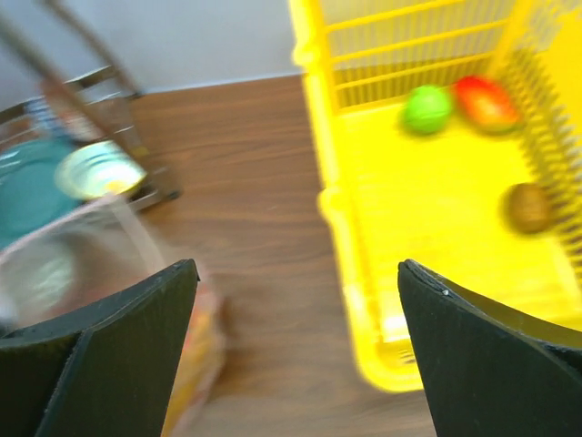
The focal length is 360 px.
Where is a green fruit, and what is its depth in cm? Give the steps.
Pixel: (427, 113)
Opposite edges: (416, 132), (438, 87)
Size in the image = √((438 - 416)² + (132 - 87)²) = 50 px
Physical size ≈ 6.9 cm
Depth = focal length · physical size / size in the image = 360 · 6.9 / 50 = 49.7 cm
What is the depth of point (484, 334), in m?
0.08
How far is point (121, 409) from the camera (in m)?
0.09
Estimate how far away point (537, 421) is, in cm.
6.6
